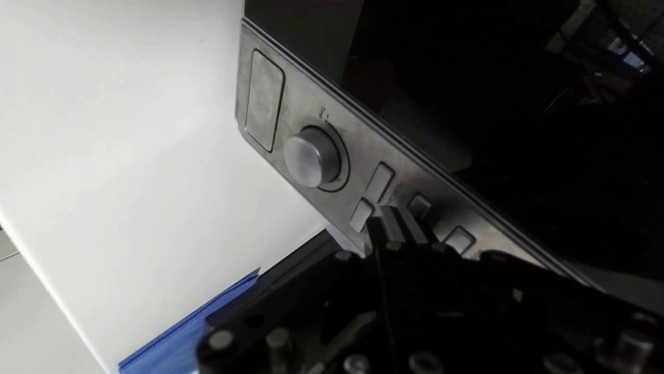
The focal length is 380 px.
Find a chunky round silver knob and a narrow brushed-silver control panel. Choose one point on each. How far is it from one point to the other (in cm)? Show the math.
Chunky round silver knob: at (310, 156), depth ≈ 19.7 cm
Narrow brushed-silver control panel: at (363, 146), depth ≈ 18.1 cm
Offset across the image ≈ 2.6 cm
Depth offset = 19.7 − 18.1 = 1.6 cm
Total distance = √(offset across the image² + depth offset²) = √(2.6² + 1.6²) = 3.1 cm
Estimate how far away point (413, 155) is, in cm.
16.2
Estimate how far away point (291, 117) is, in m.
0.21
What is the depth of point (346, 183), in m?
0.20
